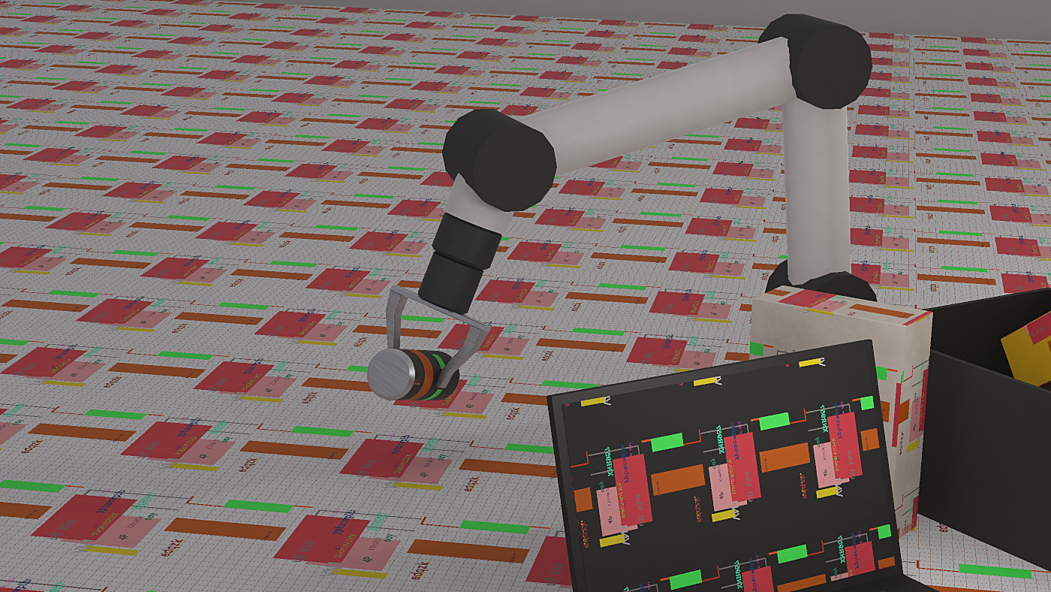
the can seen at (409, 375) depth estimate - 2.1 m
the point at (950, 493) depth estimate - 2.1 m
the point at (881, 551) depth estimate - 1.9 m
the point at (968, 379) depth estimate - 2.0 m
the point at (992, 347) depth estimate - 2.3 m
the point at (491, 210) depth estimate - 2.2 m
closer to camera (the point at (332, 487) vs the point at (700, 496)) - the point at (700, 496)
